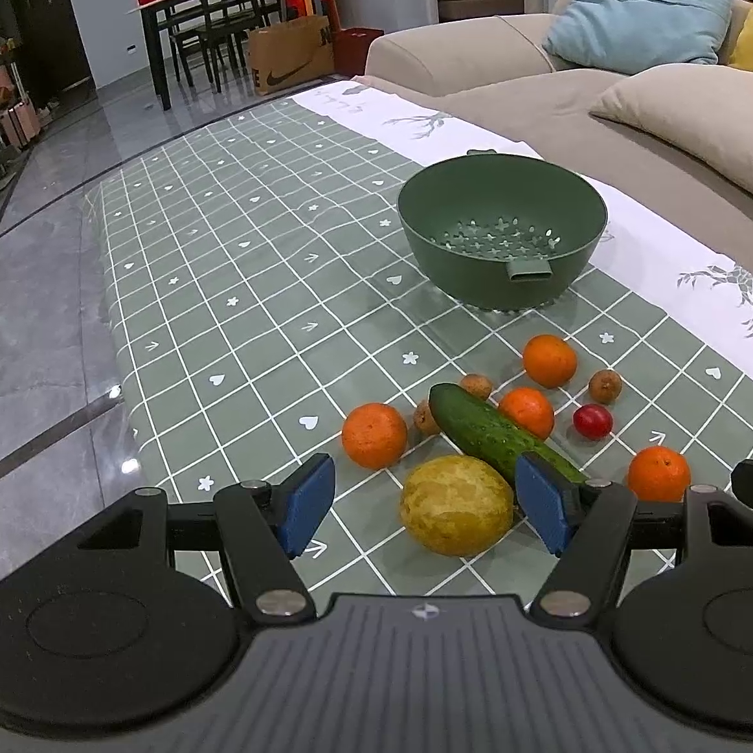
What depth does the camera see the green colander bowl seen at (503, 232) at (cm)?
Estimated at 52.0 centimetres.

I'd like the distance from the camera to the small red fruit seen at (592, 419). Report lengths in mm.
The camera is 333 millimetres from the small red fruit seen at (592, 419).

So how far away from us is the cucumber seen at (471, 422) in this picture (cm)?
Depth: 30.5 centimetres.

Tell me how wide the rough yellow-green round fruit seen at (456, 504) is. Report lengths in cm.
My estimate is 6.6 centimetres.

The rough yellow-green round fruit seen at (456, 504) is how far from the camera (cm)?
About 26.1 centimetres from the camera.

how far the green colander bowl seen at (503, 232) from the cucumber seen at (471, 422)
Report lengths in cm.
Around 28.3 centimetres, point to point.

